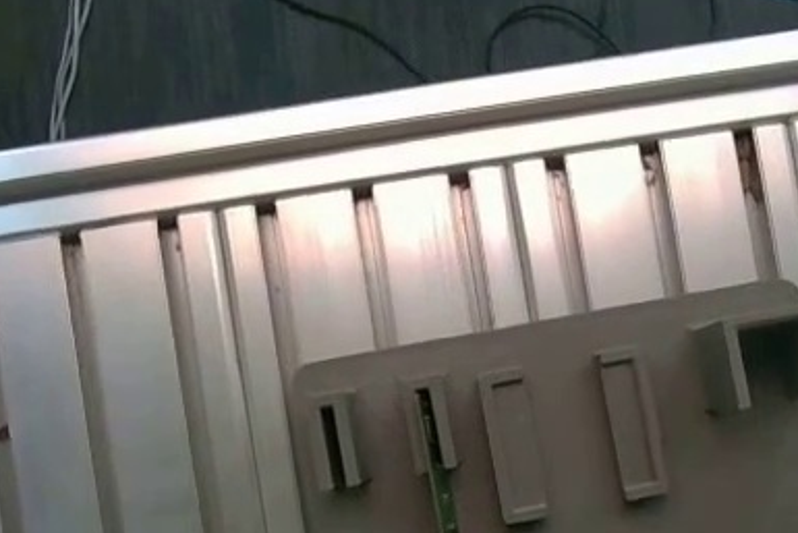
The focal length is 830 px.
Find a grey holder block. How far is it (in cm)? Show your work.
Position in the image: (765, 359)
Edges: (755, 320), (771, 397)
Apparent span = sqrt((771 - 755)^2 + (397 - 320)^2) = 79 px
Real span: about 3.2 cm
Distance from the camera = focal length * real span / apparent span = 830 * 3.2 / 79 = 33.6 cm
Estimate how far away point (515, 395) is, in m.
0.32
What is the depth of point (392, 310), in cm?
33.5
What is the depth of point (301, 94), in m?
1.17
